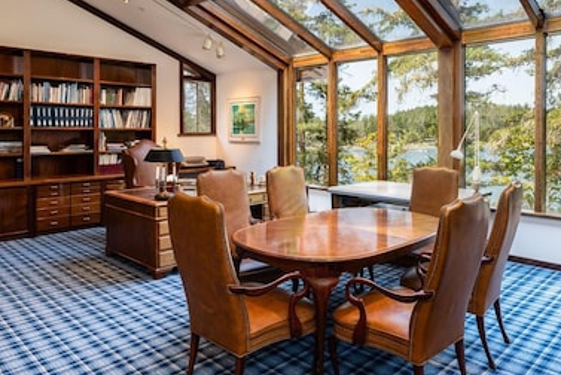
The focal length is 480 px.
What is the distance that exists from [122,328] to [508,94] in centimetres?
411

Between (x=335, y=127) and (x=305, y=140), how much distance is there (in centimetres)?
65

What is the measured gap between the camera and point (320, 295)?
2435mm

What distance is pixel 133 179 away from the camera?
5666 millimetres

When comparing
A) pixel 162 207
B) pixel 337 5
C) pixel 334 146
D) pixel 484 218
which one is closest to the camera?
pixel 484 218

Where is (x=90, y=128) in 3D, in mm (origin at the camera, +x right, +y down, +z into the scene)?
(-2587, -808, 6718)

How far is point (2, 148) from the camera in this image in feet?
20.2

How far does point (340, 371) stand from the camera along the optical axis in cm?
267

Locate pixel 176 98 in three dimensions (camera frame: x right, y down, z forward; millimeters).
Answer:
(-1662, -1431, 7825)

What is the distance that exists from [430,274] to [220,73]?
673 centimetres

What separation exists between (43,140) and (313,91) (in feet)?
12.2

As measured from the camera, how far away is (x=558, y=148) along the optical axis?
4405mm

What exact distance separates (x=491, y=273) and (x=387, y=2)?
3384 millimetres

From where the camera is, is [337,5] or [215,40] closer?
[337,5]

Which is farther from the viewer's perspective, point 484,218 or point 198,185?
point 198,185

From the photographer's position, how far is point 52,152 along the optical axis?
21.3 feet

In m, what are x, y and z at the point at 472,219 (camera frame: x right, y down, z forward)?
(0.83, 0.14, 2.03)

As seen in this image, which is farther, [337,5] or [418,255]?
[337,5]

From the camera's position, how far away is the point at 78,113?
21.8 feet

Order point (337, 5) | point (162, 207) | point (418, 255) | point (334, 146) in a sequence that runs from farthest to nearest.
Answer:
1. point (334, 146)
2. point (337, 5)
3. point (162, 207)
4. point (418, 255)

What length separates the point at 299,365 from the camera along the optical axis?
2761mm

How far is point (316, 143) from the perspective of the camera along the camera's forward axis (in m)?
6.79

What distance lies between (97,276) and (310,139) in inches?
138
